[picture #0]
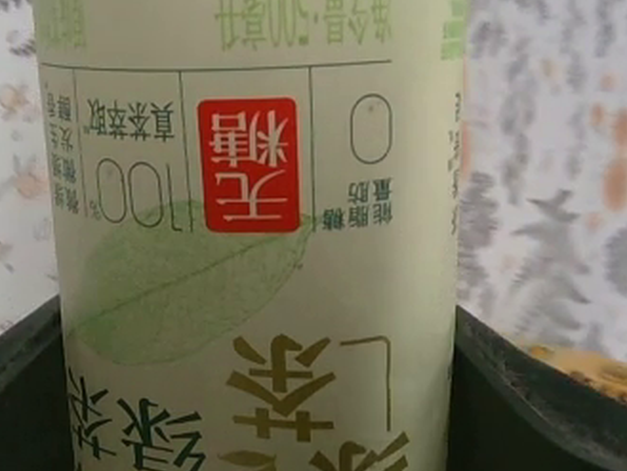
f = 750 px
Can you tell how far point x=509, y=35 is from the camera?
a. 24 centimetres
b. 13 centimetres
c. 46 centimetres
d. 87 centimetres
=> c.
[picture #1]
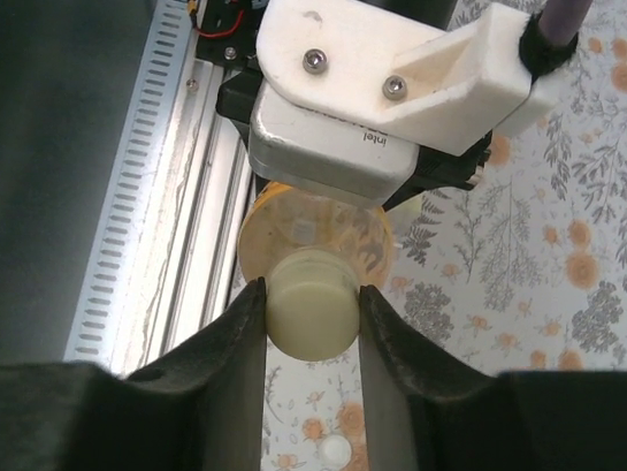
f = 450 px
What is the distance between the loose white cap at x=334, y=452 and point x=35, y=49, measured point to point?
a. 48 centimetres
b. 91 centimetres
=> a.
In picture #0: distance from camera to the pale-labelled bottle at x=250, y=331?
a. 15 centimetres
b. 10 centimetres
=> b.
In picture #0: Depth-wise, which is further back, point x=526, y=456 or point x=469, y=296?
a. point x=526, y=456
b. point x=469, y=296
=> b.
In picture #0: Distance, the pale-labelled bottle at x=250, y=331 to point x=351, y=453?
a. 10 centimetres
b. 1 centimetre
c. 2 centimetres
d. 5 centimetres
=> c.
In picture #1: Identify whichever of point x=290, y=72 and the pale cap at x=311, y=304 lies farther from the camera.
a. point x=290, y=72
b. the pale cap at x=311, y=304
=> b.
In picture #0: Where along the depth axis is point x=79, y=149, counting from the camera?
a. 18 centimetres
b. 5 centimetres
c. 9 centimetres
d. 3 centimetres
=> c.
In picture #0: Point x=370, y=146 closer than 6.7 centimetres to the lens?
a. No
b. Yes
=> a.
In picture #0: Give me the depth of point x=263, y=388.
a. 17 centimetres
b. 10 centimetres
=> b.
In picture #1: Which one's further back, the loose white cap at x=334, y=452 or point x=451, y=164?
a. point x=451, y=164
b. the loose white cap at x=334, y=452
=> b.
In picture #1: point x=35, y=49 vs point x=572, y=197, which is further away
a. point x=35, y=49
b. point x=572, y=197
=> b.
